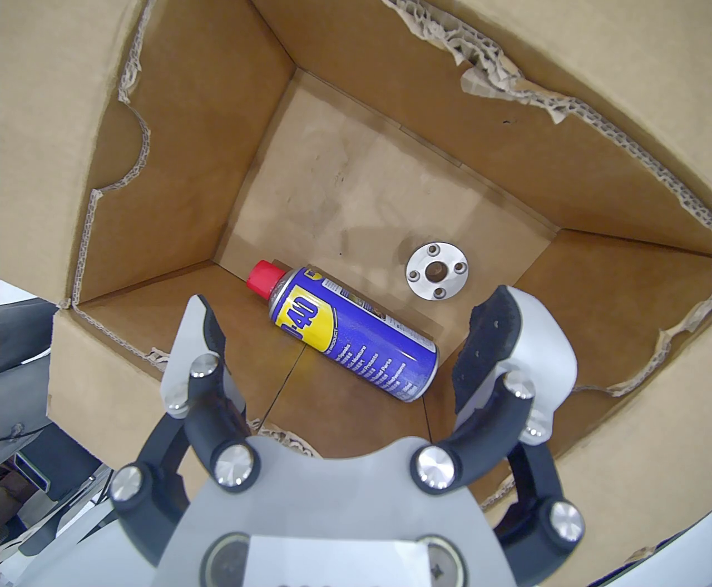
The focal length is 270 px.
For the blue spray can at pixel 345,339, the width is 6.1 cm.
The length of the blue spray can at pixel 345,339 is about 19.3 cm.
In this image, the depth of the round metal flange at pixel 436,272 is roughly 24.7 cm.
